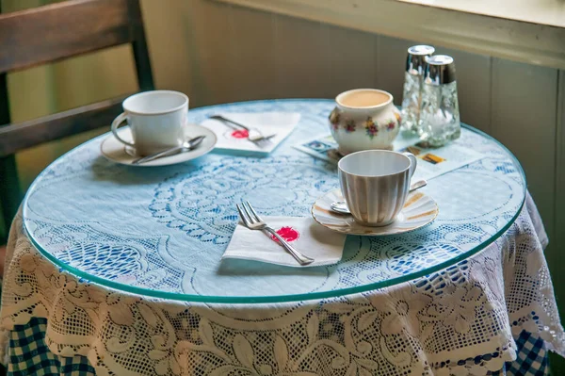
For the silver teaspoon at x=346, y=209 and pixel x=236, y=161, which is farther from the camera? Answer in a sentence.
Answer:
Pixel x=236, y=161 is the farther one.
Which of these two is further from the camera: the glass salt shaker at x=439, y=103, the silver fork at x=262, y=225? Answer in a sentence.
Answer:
That's the glass salt shaker.
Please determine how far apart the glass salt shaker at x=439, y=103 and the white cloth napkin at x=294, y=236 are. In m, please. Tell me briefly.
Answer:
About 0.33 m apart.
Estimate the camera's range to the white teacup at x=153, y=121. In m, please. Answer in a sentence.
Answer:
It's roughly 1.44 m from the lens.
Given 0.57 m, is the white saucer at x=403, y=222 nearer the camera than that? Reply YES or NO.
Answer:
NO
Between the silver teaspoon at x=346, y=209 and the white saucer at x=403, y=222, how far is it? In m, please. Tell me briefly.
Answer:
Approximately 0.07 m.
